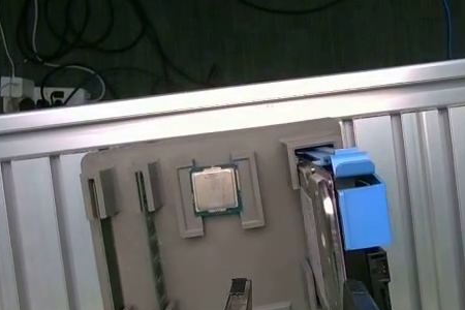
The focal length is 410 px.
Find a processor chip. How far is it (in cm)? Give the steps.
Pixel: (216, 194)
Edge pixels: (192, 192), (239, 188)
Apparent size = sqrt((239 - 192)^2 + (192 - 188)^2) = 47 px
True size ≈ 3.6 cm
Distance from the camera = focal length * true size / apparent size = 410 * 3.6 / 47 = 31.4 cm
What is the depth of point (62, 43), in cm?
113.4
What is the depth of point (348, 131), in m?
0.335
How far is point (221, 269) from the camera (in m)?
0.323
